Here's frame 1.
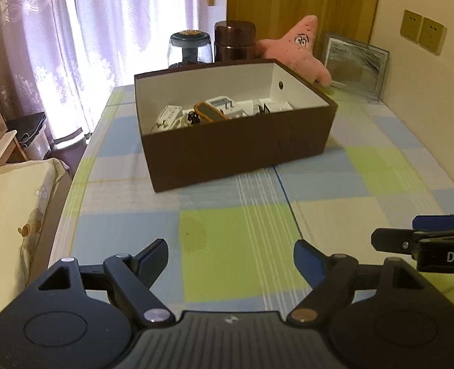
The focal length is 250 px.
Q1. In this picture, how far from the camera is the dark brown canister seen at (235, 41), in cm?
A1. 56.2

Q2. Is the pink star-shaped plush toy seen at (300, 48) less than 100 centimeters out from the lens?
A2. yes

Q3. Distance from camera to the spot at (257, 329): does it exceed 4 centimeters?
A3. yes

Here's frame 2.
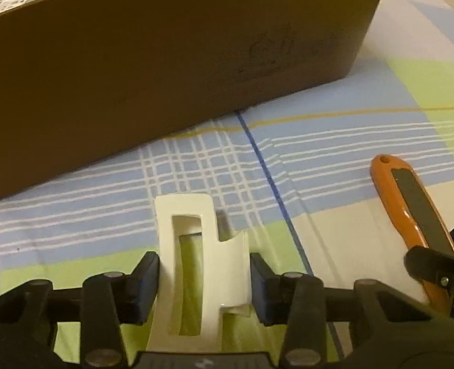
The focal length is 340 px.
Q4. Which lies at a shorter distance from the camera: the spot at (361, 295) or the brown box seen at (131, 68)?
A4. spot at (361, 295)

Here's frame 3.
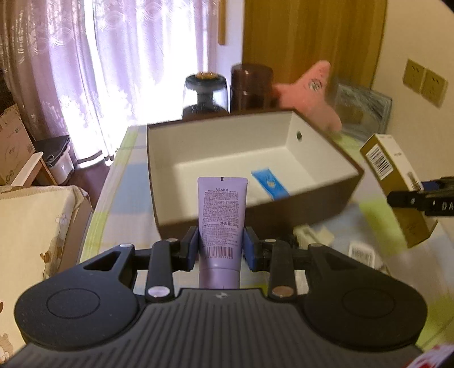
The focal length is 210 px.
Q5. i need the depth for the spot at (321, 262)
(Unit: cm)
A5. 7.5

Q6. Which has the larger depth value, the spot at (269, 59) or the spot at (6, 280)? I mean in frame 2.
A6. spot at (269, 59)

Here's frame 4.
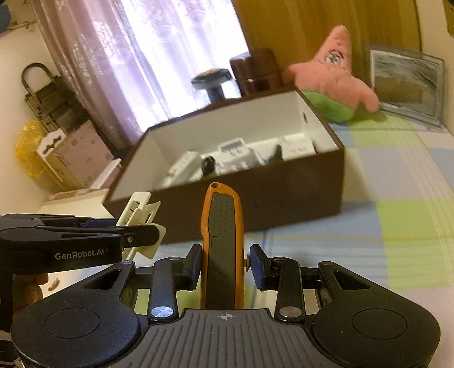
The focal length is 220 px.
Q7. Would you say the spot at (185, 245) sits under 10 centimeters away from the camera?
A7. no

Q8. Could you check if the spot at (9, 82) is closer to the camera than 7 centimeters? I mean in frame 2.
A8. no

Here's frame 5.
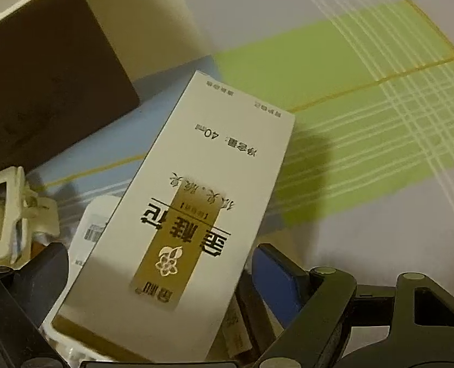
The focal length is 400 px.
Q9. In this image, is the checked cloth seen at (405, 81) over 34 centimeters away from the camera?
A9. no

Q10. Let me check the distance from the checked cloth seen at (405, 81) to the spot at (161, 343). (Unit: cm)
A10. 23.0

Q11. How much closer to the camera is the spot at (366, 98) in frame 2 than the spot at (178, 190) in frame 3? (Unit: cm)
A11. 15.0

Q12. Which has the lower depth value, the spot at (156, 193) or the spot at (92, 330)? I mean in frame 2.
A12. spot at (92, 330)

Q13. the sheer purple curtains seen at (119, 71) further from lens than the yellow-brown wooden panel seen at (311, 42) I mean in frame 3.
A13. yes

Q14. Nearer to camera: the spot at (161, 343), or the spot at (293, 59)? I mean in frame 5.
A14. spot at (161, 343)

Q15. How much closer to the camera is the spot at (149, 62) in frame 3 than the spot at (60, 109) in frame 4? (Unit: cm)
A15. 38.7

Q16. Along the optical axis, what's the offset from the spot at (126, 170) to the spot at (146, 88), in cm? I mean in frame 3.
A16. 86.9

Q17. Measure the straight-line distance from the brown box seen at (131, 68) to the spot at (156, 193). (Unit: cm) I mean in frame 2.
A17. 7.8

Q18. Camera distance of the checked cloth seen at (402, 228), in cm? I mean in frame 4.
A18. 23.3

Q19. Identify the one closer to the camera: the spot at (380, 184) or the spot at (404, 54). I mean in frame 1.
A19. spot at (380, 184)

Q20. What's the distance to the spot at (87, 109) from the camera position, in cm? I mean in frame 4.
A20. 180.0

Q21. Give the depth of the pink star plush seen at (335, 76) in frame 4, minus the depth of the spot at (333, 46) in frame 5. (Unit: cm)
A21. 10.7

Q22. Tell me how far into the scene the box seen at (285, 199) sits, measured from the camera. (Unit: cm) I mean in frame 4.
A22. 27.3

